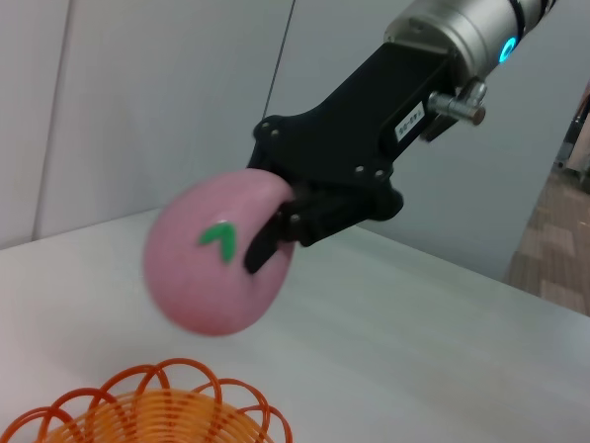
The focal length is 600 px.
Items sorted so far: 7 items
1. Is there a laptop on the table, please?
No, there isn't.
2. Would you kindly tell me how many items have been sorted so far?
7 items.
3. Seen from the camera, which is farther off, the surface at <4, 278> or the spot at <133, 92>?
The spot at <133, 92>
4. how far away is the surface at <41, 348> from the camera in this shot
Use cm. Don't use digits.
Thirty-nine centimetres
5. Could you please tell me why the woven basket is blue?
It's actually orange, not blue.
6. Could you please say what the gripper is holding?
A pink, peach-like object.
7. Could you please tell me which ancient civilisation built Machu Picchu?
Machu Picchu was built by the Inca civilisation.
